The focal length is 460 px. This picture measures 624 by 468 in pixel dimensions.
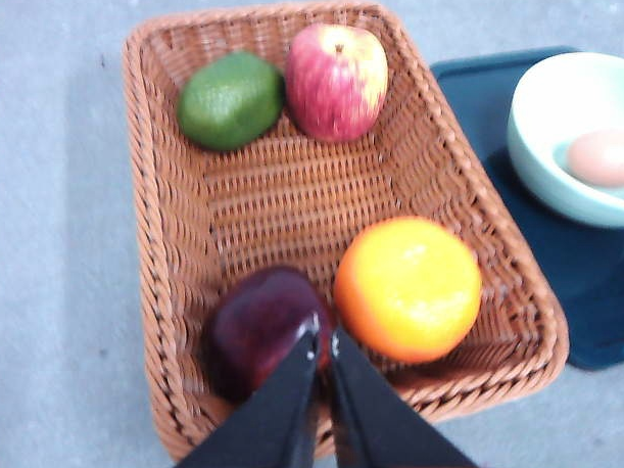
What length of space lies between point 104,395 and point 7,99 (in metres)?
0.261

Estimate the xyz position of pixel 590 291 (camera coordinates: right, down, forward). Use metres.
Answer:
(0.185, 0.038, 0.304)

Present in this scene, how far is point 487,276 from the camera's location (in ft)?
0.848

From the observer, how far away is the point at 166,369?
0.208m

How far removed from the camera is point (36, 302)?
0.292m

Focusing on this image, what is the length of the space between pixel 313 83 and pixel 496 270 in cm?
16.2

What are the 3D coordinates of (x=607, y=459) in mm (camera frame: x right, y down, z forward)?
(165, 126, 255)

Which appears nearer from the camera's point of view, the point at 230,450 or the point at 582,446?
the point at 230,450

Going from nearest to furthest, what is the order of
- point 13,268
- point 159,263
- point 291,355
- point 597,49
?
point 291,355 → point 159,263 → point 13,268 → point 597,49

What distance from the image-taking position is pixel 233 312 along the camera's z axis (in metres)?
0.220

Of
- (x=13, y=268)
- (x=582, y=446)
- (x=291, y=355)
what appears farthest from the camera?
(x=13, y=268)

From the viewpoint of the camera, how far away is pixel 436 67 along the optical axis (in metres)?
0.406

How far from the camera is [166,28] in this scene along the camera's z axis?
332 millimetres

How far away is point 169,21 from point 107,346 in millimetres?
224

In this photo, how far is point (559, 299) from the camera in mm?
300

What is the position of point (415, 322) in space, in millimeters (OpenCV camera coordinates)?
(50, 43, 223)

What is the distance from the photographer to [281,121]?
36.5 cm

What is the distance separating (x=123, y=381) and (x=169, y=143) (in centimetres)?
14.5

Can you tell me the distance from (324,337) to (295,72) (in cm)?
18.0

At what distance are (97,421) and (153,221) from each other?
114 mm

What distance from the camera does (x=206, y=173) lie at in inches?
13.15

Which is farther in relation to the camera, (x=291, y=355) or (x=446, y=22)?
(x=446, y=22)

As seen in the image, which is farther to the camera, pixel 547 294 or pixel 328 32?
pixel 328 32
